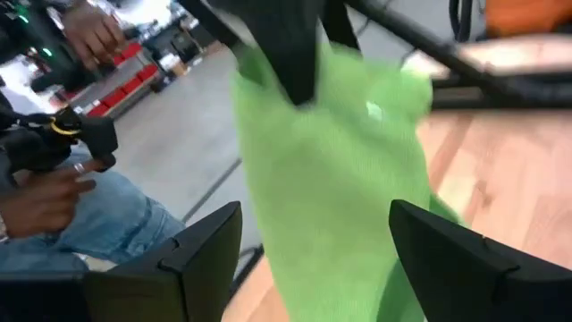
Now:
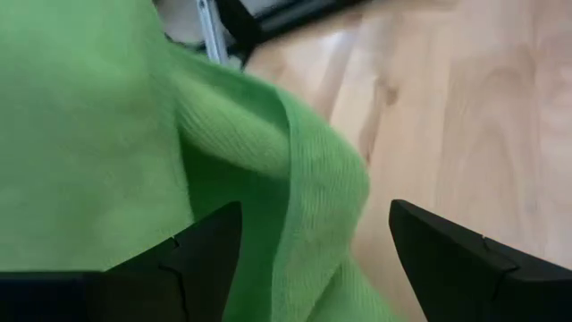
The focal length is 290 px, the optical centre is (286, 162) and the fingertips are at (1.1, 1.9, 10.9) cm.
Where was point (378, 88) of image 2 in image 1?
[476, 189]
